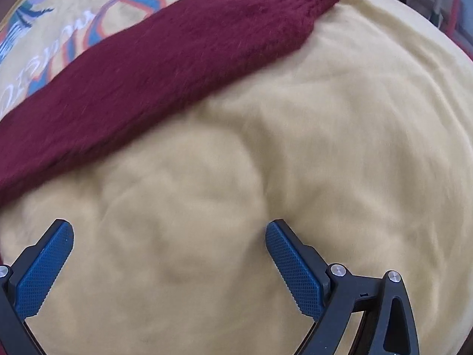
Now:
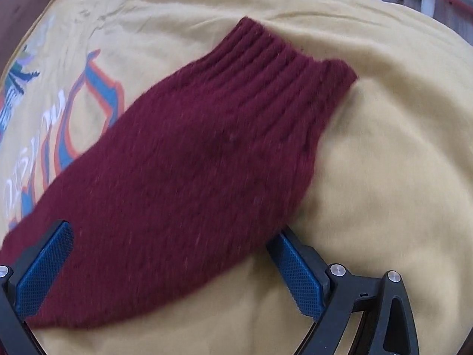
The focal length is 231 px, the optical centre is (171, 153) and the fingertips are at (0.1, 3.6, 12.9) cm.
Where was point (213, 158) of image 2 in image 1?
[248, 15]
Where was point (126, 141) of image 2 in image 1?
[174, 14]
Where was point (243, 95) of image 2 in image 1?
out of view
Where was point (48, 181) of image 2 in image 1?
[71, 58]
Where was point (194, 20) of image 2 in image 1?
out of view
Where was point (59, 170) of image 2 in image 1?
[89, 46]
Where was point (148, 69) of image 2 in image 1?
out of view
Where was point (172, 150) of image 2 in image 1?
[216, 11]
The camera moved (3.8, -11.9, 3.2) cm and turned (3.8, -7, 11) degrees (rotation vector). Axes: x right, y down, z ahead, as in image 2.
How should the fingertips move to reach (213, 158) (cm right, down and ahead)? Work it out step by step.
Match in image 1: (248, 15)
Lens distortion: too large to triangulate
Depth ≈ 12.9 cm
Right of the camera = (x − centre x) × depth ÷ focal length = (213 − 171) × 12.9 ÷ 231 = 2.3 cm
Down from the camera = (y − centre y) × depth ÷ focal length = (158 − 153) × 12.9 ÷ 231 = 0.3 cm
From the fingertips = (right, down, depth) − fingertips = (2.3, 0.3, 12.9) − (0.1, 3.6, 12.9) = (2.2, -3.3, 0.0) cm
Between the fingers? no
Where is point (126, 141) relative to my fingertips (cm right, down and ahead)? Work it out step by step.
Match in image 1: (174, 14)
Lens distortion: too large to triangulate
Depth ≈ 18.4 cm
Right of the camera = (x − centre x) × depth ÷ focal length = (126 − 171) × 18.4 ÷ 231 = -3.6 cm
Down from the camera = (y − centre y) × depth ÷ focal length = (141 − 153) × 18.4 ÷ 231 = -1.0 cm
From the fingertips = (right, down, depth) − fingertips = (-3.6, -1.0, 18.4) − (0.1, 3.6, 12.9) = (-3.7, -4.6, 5.5) cm
Between the fingers? no
